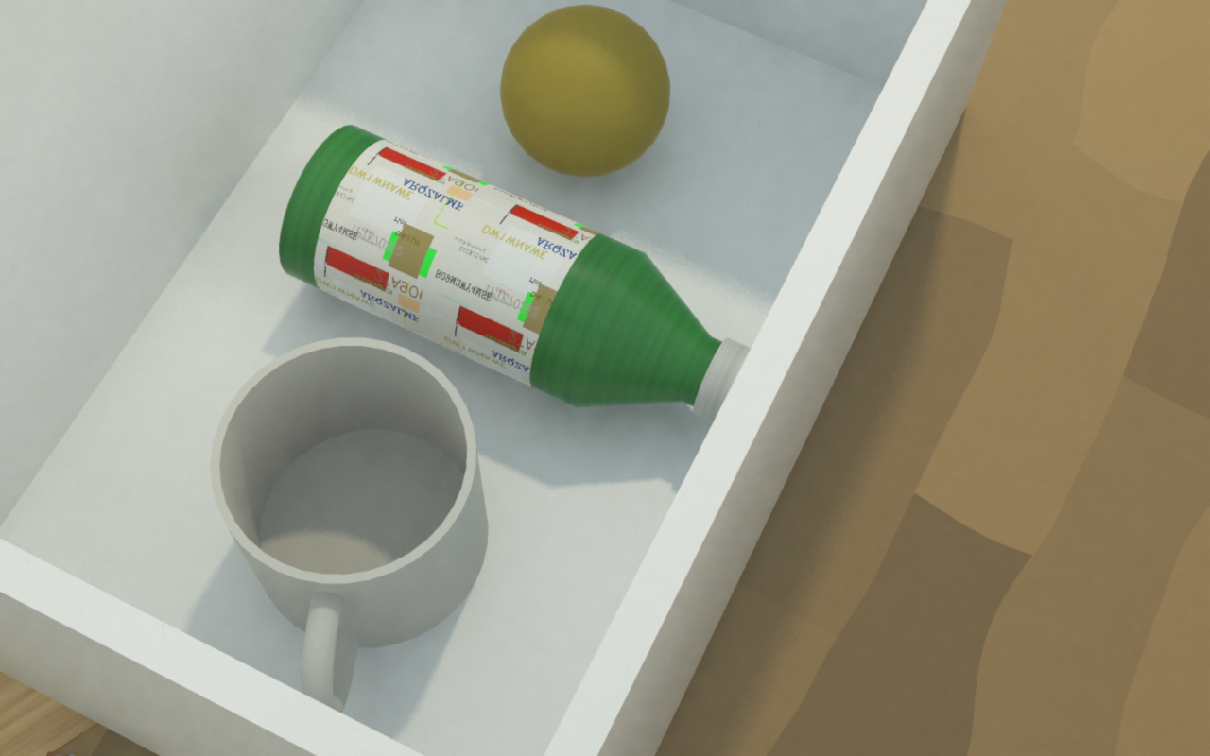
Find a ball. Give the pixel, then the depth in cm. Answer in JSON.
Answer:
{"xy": [585, 91], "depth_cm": 60.1}

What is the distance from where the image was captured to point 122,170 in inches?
22.17

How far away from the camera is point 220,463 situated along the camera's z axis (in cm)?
52.2

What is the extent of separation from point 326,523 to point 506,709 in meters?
0.10

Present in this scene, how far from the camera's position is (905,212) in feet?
1.90

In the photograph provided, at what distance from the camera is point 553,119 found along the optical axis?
23.89 inches

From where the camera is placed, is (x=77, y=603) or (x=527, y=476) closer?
(x=77, y=603)

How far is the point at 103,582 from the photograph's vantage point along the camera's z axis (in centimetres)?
58.2

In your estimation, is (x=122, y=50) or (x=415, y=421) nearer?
(x=122, y=50)

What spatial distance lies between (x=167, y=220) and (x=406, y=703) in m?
0.20

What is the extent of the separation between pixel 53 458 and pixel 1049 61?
0.44 meters

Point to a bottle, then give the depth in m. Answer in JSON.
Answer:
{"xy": [498, 279], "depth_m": 0.569}

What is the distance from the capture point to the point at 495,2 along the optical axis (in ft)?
2.27

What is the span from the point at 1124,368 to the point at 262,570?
0.34m

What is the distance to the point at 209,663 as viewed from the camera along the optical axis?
13.78 inches

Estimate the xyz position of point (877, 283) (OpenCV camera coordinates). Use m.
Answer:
(0.104, -0.036, 0.617)

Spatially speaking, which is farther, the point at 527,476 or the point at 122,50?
the point at 527,476

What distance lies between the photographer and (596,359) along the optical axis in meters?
0.57

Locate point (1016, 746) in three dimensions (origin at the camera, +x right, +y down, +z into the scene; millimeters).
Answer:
(144, 129, 566)
